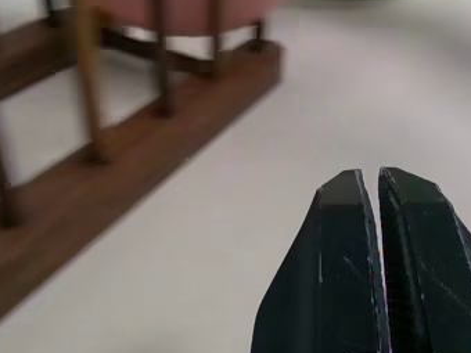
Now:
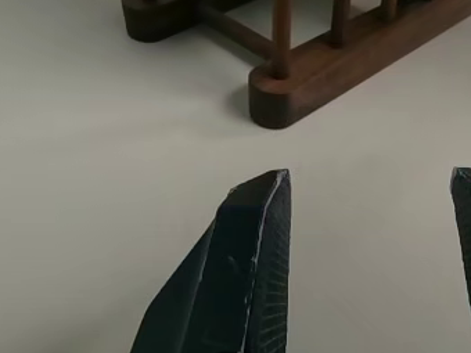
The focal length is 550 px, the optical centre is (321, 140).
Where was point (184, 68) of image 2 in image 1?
out of view
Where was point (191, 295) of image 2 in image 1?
on the gripper
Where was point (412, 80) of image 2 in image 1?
[156, 238]
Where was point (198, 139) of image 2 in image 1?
out of view
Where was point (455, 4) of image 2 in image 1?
[213, 112]
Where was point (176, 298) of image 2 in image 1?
on the gripper
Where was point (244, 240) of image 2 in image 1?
on the gripper
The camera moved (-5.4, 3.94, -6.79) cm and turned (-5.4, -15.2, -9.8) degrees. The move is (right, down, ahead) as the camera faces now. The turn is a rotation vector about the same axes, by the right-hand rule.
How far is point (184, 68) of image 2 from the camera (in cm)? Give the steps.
Match in image 1: out of view, so can't triangulate
Depth ≈ 26.6 cm
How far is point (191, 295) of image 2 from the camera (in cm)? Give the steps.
Match in image 1: it moves with the camera, so can't triangulate
Depth ≈ 6.7 cm
